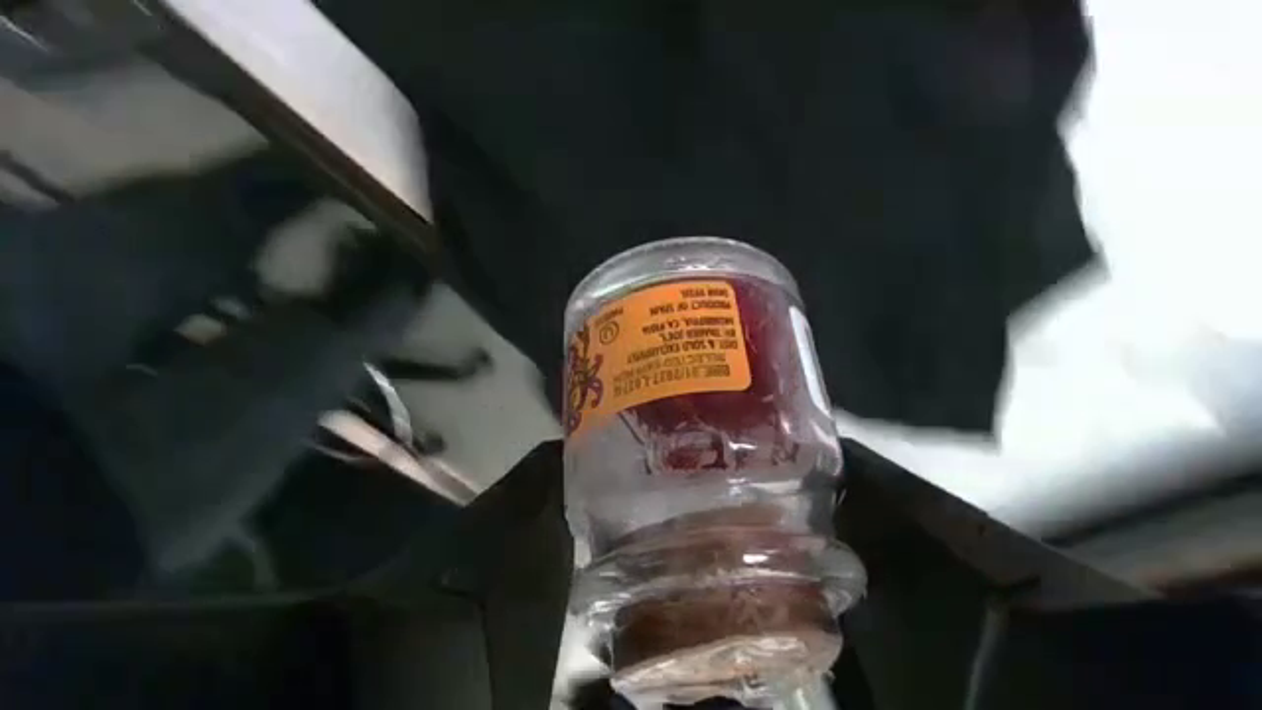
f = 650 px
Question: I need the length of the orange label. (in meters)
Answer: 0.027 m

Question: Say which is nearer to the lens: the orange label or the black cloth at (825, 131).
Answer: the orange label

